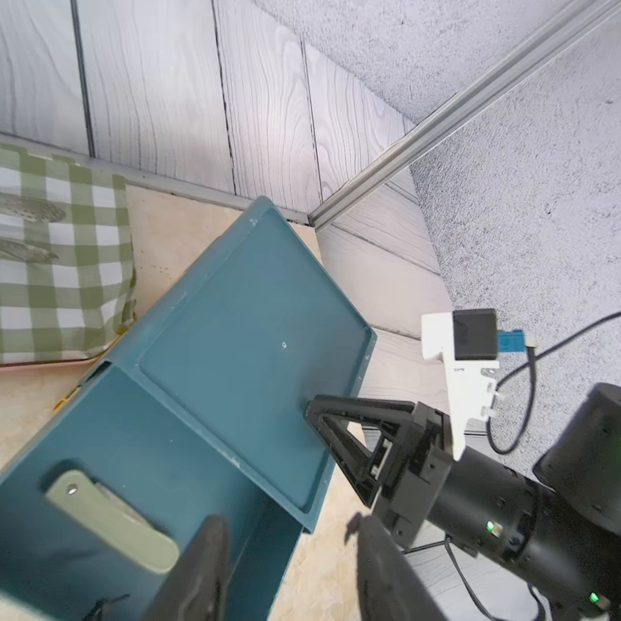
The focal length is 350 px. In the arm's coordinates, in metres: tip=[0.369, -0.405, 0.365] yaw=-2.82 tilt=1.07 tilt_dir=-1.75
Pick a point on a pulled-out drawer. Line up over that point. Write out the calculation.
Pulled-out drawer: at (31, 544)
Spot straight below the gripper: (89, 505)
Offset right in the image ≈ -0.025 m
Offset up in the image ≈ -0.019 m
Image right, in the arm's axes = (cos(yaw), sin(yaw)) = (cos(-2.82), sin(-2.82)) = (-0.949, -0.316)
Image up, in the arm's axes = (-sin(yaw), cos(yaw)) = (0.316, -0.949)
Move = offset right · image right + offset up · image up = -0.025 · (-0.949, -0.316) + (-0.019) · (0.316, -0.949) = (0.018, 0.026) m
New position = tip + move = (0.369, -0.405) + (0.018, 0.026) = (0.387, -0.379) m
Distance to move = √(0.018² + 0.026²) = 0.032 m
Lined up already (within 0.02 m)? 0.032 ≥ 0.02, so no
